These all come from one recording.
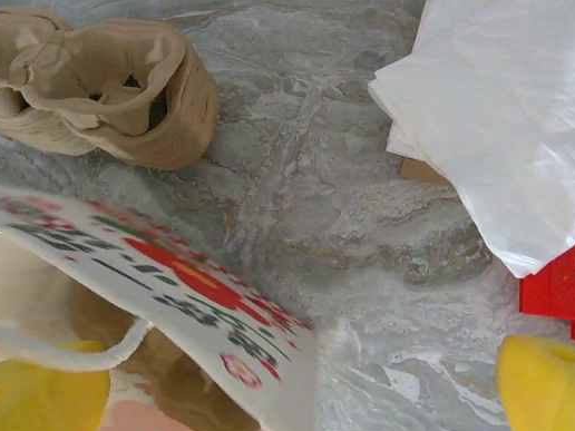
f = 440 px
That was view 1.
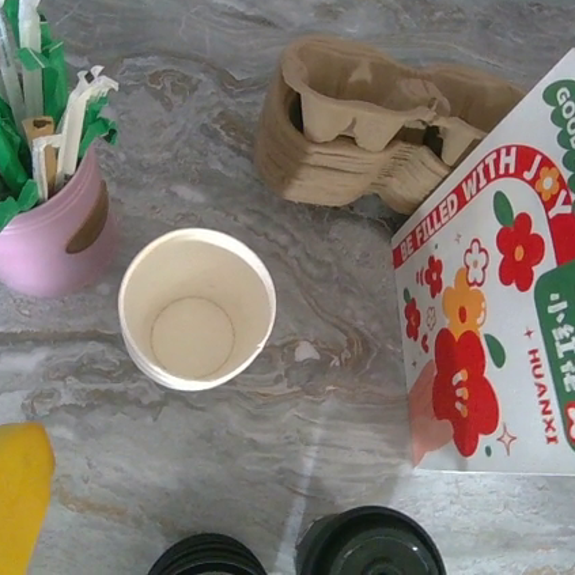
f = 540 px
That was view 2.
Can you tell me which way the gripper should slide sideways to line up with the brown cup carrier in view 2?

right

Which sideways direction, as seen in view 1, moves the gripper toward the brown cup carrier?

left

